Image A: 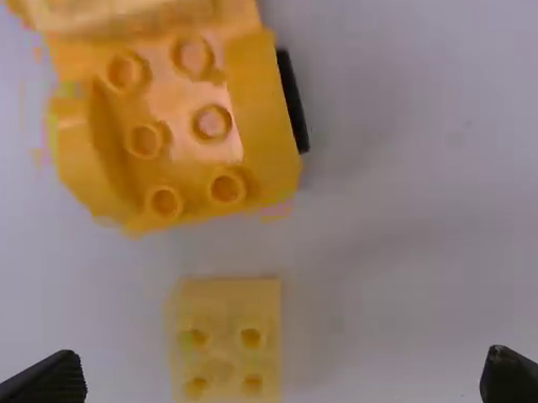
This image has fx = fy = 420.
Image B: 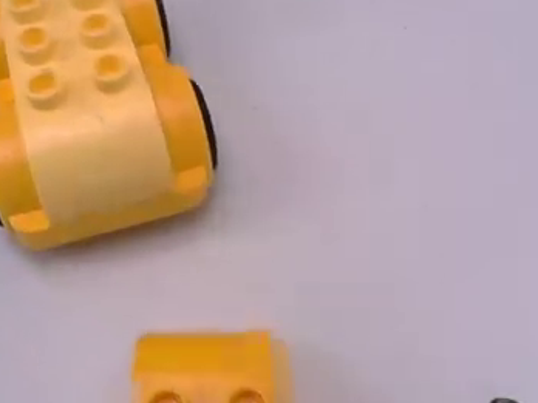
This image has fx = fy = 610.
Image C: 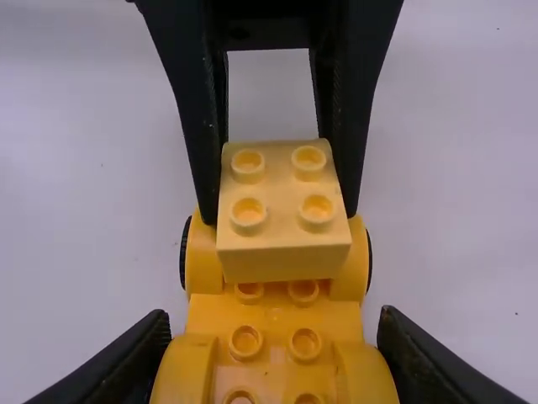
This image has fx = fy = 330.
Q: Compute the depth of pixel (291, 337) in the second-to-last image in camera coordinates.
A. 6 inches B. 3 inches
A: A
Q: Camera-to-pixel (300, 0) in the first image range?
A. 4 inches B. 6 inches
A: A
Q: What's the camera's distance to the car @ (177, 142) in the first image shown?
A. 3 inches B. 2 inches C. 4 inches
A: C
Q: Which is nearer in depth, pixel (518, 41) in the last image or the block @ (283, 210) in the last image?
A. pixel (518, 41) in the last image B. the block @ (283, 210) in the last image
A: B
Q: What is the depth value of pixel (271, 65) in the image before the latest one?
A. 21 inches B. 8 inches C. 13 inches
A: B
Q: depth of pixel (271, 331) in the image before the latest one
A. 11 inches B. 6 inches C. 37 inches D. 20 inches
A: B
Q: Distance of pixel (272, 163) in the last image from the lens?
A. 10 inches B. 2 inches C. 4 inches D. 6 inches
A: C
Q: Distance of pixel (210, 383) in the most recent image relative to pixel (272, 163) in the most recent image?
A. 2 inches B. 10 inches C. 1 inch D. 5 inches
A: A
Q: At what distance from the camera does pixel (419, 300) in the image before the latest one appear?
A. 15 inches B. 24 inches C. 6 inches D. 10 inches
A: C
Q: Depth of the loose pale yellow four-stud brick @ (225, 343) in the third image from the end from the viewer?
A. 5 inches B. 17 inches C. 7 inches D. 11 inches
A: A
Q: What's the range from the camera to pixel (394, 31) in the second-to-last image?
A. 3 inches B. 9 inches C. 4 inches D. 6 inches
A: B
